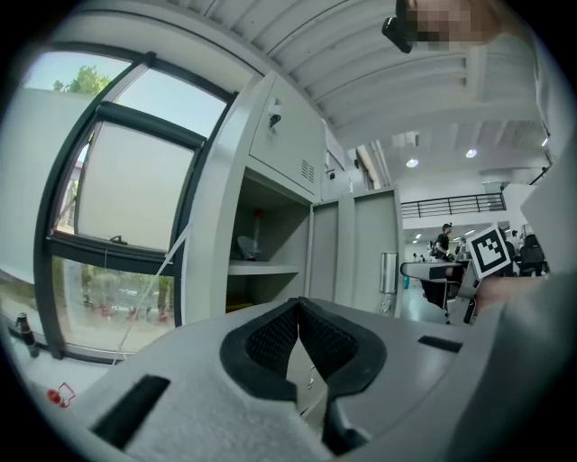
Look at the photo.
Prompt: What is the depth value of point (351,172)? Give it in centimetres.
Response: 77.0 centimetres.

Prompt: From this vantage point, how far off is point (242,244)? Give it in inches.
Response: 22.0 inches.

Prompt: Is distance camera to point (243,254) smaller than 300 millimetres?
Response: No.

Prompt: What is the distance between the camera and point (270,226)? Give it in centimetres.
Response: 58.6 centimetres.

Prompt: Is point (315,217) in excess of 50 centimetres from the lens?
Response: No.

